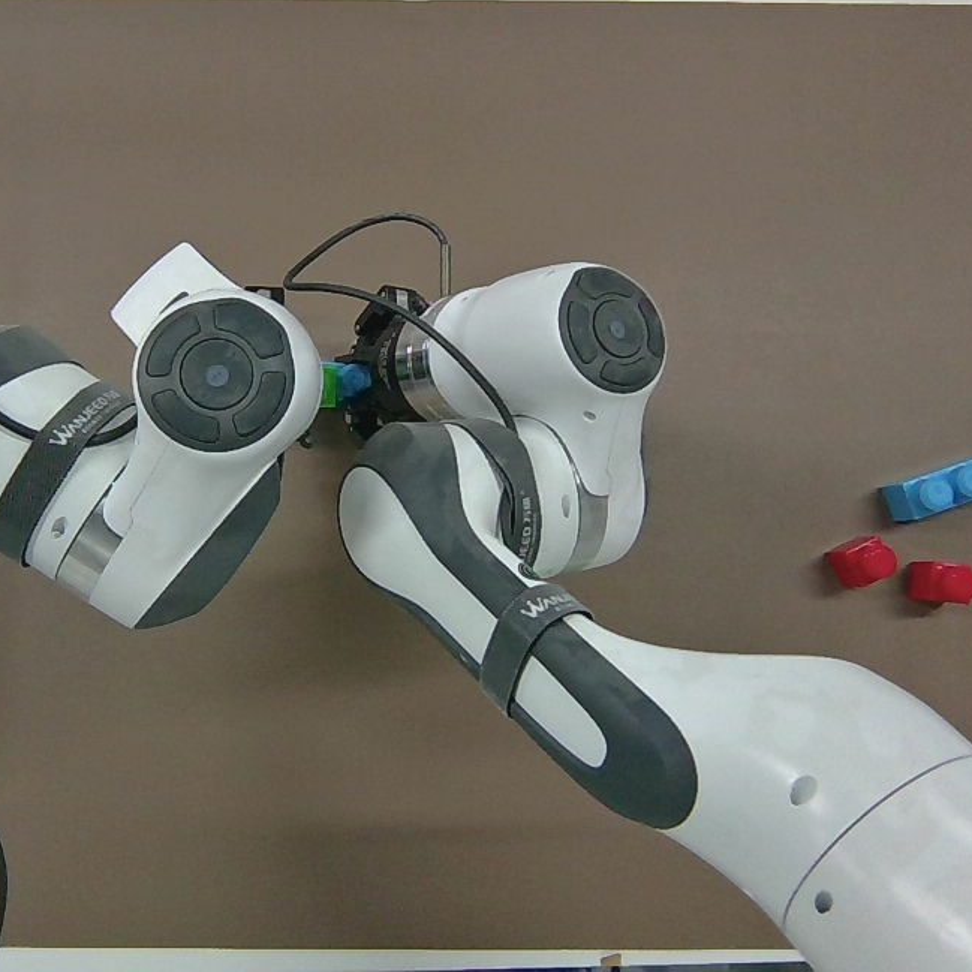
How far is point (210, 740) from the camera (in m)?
0.827
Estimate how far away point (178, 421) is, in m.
0.447
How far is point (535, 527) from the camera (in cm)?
54.5
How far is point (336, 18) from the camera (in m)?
0.897
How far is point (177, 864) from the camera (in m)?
0.817
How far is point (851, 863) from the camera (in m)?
0.381
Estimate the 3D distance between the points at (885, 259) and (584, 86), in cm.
29.7
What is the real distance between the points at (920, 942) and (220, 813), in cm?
57.5
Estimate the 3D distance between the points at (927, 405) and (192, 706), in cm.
65.9
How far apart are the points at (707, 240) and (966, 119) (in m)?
0.251
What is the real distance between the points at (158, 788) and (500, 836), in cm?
27.7
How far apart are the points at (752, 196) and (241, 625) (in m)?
0.565
